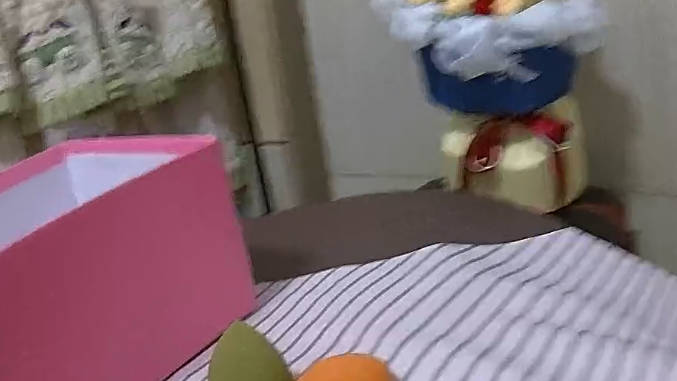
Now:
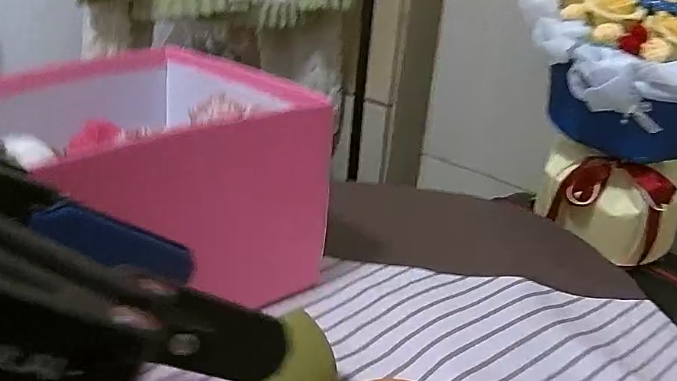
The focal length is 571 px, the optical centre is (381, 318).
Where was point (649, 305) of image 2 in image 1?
[570, 233]
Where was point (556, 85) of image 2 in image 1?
[426, 67]
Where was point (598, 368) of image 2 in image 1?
[533, 298]
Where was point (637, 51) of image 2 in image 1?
[491, 11]
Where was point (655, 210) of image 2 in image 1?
[558, 151]
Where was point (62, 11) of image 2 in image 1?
out of view
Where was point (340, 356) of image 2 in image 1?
[291, 360]
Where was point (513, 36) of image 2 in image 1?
[375, 37]
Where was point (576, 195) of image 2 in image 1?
[481, 162]
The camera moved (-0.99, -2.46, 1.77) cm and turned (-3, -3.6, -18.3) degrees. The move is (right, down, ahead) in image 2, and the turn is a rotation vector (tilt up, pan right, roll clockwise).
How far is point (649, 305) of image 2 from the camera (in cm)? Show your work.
Same point in image 1: (570, 233)
Lens distortion: too large to triangulate
Estimated depth ≈ 38.5 cm
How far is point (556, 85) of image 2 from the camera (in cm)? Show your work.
Same point in image 1: (426, 67)
Lens distortion: too large to triangulate
Estimated depth ≈ 59.0 cm
